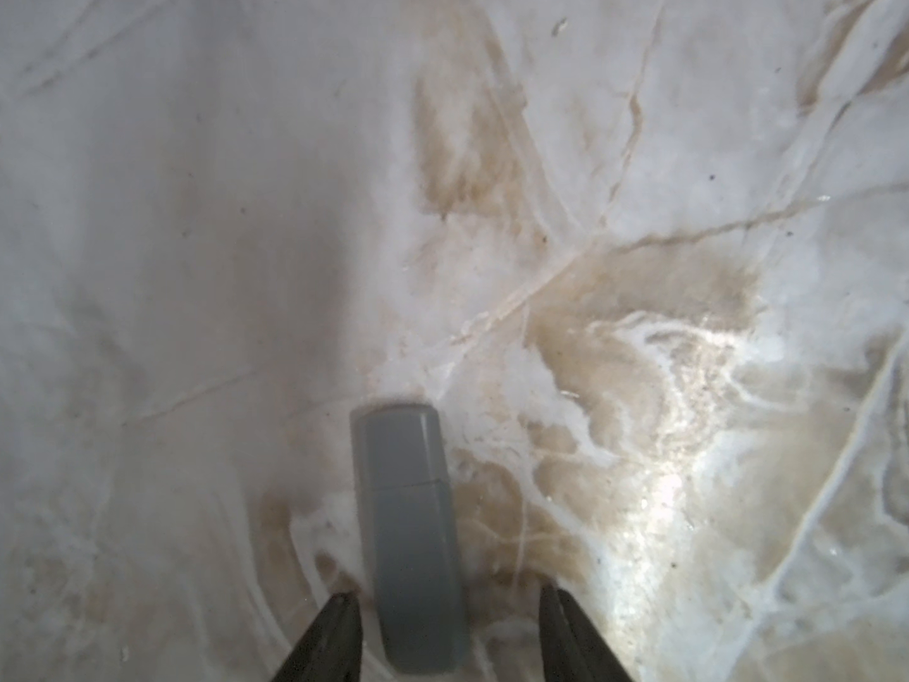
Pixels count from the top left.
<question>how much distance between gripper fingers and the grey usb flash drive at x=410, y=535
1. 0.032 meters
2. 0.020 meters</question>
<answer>2.</answer>
